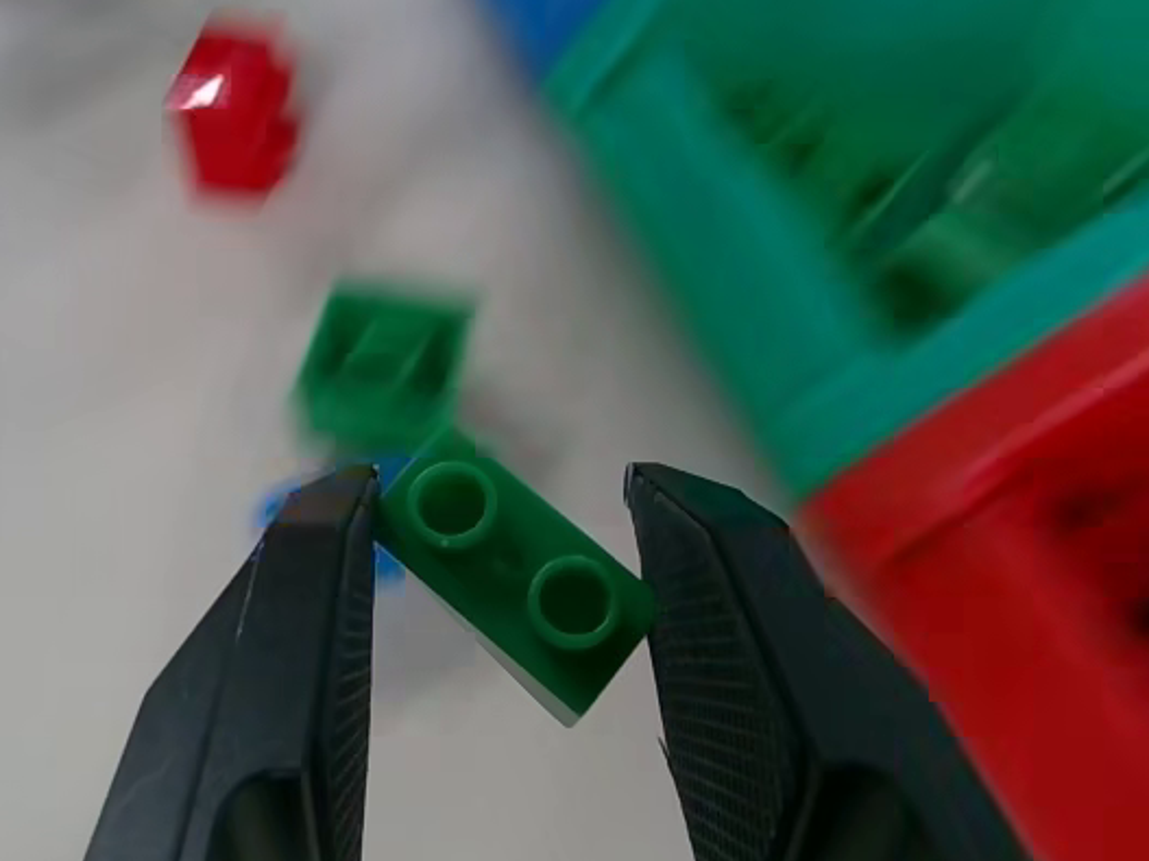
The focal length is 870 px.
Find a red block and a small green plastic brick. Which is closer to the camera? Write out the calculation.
Red block: pixel (230, 94), depth ~ 20.8 cm
Small green plastic brick: pixel (559, 613), depth ~ 9.0 cm
Depths: 9.0 < 20.8
Answer: small green plastic brick
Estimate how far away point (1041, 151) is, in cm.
22.6
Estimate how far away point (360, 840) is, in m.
0.081
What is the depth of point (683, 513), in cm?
8.4
